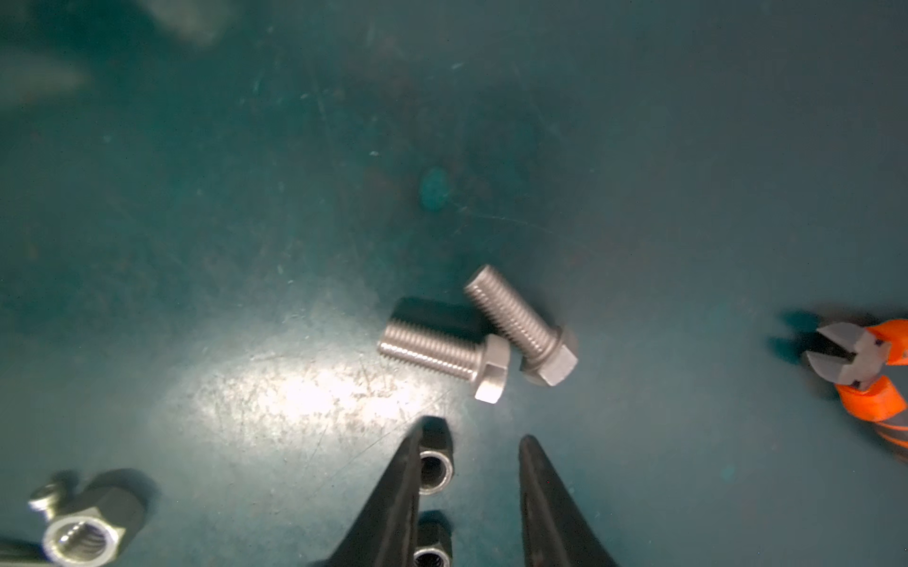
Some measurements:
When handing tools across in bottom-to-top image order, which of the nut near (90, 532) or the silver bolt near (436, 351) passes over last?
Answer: The silver bolt.
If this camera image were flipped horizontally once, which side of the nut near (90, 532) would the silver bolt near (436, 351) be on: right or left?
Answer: Left.
